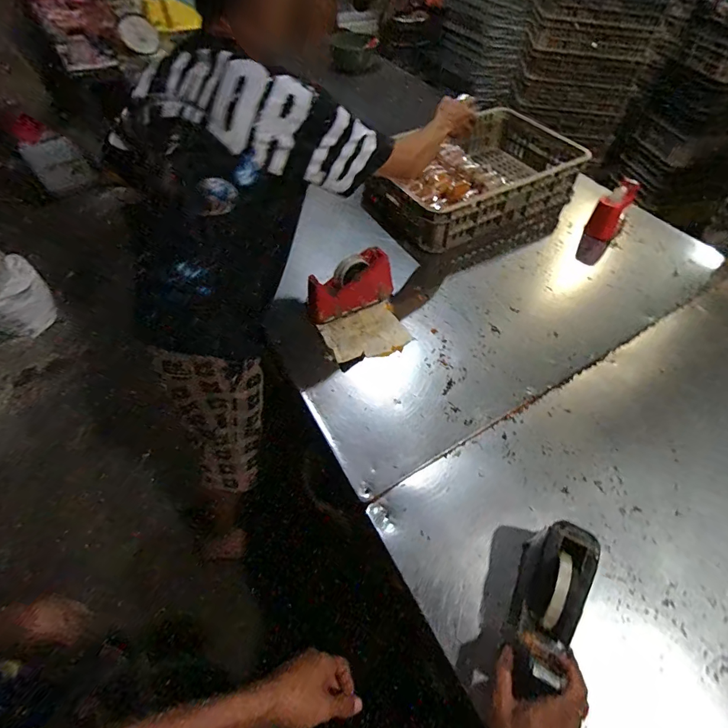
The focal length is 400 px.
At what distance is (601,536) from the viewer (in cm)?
64.9

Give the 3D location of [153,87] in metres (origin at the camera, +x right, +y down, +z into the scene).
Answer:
(-0.380, -0.505, 0.734)

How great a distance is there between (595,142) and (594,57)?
0.45 meters

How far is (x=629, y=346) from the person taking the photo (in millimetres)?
867

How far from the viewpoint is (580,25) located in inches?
71.49

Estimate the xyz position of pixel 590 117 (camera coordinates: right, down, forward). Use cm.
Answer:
(129.2, -140.3, 209.3)

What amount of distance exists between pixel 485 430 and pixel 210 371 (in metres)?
0.59

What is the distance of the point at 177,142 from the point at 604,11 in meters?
2.23

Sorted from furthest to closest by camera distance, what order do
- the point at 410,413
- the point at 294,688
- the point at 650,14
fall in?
1. the point at 650,14
2. the point at 410,413
3. the point at 294,688

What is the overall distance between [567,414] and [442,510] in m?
0.32

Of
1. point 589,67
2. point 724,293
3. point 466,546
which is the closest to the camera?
point 466,546

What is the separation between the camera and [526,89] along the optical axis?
2.09 metres

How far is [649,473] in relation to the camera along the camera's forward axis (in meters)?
0.69

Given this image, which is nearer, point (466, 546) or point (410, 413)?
point (466, 546)

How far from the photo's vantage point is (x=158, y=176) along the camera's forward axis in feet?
2.46

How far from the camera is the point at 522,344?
2.858ft

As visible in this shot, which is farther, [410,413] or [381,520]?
[410,413]

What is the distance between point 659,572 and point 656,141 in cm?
235.4

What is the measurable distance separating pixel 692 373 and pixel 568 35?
203.1 cm

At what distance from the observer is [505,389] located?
0.81 m

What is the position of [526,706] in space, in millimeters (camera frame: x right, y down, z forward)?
(188, 388, 472)

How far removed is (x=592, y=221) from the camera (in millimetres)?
1066

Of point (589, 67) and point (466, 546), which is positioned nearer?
point (466, 546)
